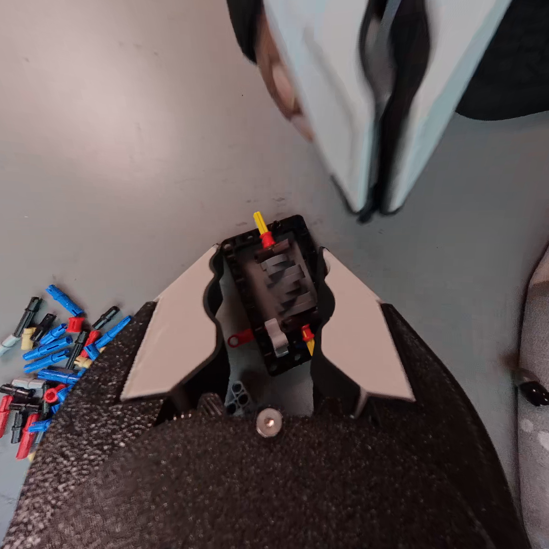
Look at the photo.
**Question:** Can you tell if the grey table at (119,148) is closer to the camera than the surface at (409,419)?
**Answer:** No.

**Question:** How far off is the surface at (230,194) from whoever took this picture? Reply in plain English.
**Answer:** The surface at (230,194) sits 15.6 centimeters from the camera.

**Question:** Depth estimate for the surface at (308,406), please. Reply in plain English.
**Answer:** The distance from the camera to the surface at (308,406) comes out to 14.8 centimeters.

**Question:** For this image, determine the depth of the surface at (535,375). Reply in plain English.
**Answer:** The range from the camera to the surface at (535,375) is 14.6 centimeters.

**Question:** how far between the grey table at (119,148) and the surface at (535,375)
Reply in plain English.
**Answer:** The segment joining the grey table at (119,148) and the surface at (535,375) has a length of 30.5 centimeters.

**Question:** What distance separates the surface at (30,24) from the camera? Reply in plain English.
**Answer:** The depth at the surface at (30,24) is 15.3 centimeters.

